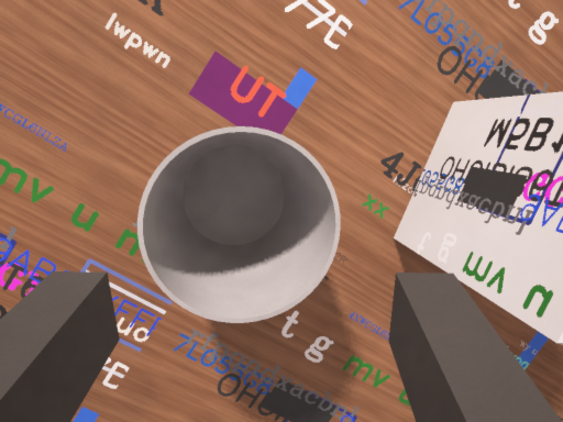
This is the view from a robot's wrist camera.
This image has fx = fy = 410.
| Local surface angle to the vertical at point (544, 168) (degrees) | 0 |
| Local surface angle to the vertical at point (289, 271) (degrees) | 4 |
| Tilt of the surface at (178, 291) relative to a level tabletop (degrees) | 88 |
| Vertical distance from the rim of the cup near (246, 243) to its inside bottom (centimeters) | 8 |
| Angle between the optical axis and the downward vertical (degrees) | 15 |
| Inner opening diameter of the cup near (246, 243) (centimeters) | 8 |
